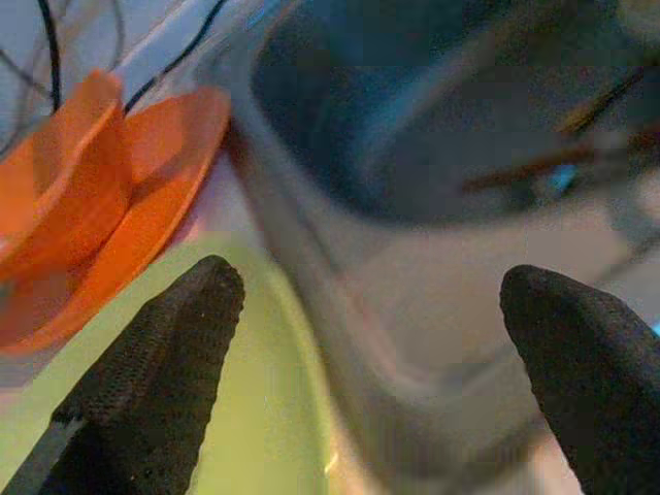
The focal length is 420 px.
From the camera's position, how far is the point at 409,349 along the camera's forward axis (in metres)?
0.137

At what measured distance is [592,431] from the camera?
0.225 feet

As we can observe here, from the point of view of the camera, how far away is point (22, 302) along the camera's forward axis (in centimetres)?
30.0

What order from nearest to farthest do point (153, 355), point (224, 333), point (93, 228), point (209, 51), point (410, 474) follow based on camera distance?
point (153, 355), point (224, 333), point (410, 474), point (93, 228), point (209, 51)

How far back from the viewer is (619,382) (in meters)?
0.062

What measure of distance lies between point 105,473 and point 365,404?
0.090 meters

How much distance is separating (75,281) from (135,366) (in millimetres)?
272

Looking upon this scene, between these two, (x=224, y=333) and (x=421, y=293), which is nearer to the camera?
(x=224, y=333)

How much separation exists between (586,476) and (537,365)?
21 mm

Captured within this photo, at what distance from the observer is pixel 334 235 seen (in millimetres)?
187

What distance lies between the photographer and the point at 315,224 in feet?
0.653

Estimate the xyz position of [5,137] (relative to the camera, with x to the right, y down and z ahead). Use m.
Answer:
(-0.326, -0.116, 0.412)

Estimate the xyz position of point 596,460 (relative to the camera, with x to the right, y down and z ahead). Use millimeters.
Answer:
(43, 34, 68)

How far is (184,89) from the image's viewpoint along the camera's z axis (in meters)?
0.389

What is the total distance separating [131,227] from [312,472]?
0.225 metres

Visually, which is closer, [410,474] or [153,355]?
[153,355]

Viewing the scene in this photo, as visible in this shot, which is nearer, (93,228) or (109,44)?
(93,228)

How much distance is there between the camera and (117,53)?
421mm

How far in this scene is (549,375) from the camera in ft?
0.268

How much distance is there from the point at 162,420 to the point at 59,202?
221 mm

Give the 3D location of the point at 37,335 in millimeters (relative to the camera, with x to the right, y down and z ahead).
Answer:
(-187, 52, 263)

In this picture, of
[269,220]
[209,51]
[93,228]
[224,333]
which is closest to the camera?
[224,333]
